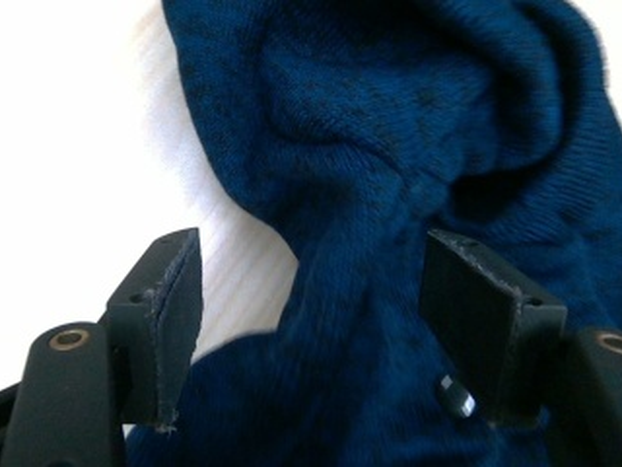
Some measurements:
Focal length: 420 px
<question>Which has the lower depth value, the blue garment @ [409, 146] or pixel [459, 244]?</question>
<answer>The closer one is pixel [459, 244].</answer>
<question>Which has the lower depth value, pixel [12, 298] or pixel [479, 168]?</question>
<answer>The closer one is pixel [12, 298].</answer>
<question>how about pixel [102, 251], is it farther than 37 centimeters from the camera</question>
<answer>no</answer>
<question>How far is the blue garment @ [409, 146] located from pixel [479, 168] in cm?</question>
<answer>Straight line: 4.0 centimeters.</answer>
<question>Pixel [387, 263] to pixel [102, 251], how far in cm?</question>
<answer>Around 10.4 centimeters.</answer>
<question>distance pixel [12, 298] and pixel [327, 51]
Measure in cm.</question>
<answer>I get 14.8 centimeters.</answer>
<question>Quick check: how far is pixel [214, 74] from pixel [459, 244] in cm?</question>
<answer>Best guess: 11.0 centimeters.</answer>
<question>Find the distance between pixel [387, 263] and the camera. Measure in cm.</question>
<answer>The depth is 14.8 centimeters.</answer>
